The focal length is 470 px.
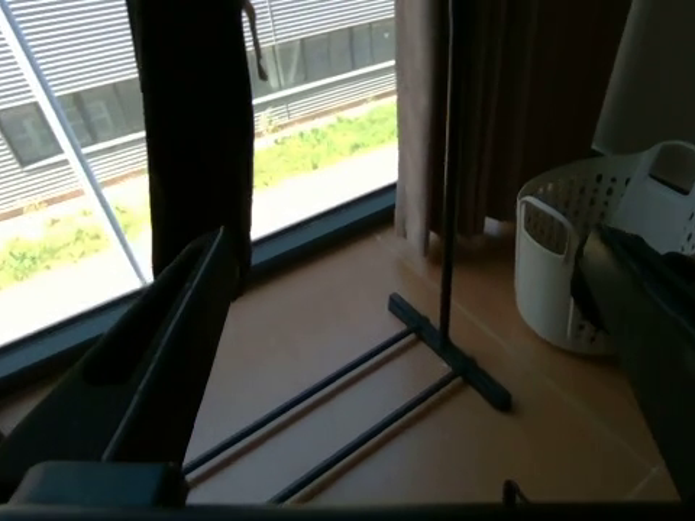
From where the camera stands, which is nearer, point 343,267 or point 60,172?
point 60,172

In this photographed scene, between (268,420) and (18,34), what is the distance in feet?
3.006

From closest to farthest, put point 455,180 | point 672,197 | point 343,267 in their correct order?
point 455,180
point 672,197
point 343,267

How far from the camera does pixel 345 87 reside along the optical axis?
1.355 metres

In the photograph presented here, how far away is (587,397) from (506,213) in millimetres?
632

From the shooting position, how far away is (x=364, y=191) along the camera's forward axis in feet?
5.179

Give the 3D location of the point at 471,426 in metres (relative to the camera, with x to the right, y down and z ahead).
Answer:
(0.259, 0.348, 0.984)

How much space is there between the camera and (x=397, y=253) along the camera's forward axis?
4.731ft

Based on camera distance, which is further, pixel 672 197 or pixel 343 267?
pixel 343 267

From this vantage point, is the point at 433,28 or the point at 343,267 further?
the point at 343,267

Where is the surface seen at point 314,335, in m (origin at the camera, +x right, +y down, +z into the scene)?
(-0.083, 0.189, 1.225)

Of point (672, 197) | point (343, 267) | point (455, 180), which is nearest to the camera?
point (455, 180)

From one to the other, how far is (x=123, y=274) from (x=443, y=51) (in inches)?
39.45

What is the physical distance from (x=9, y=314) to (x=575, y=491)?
1.344 meters

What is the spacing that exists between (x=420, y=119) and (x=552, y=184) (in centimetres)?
36.7

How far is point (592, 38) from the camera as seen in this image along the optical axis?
139.3 cm

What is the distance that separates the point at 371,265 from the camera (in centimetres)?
141.1

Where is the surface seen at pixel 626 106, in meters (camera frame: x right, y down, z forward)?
(0.908, -0.505, 1.491)

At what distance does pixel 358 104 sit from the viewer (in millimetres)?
1407

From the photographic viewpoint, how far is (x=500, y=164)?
1351 millimetres

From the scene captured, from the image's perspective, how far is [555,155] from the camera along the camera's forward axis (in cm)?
157.5

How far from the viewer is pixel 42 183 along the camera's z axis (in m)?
1.118

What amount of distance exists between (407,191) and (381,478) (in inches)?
29.27
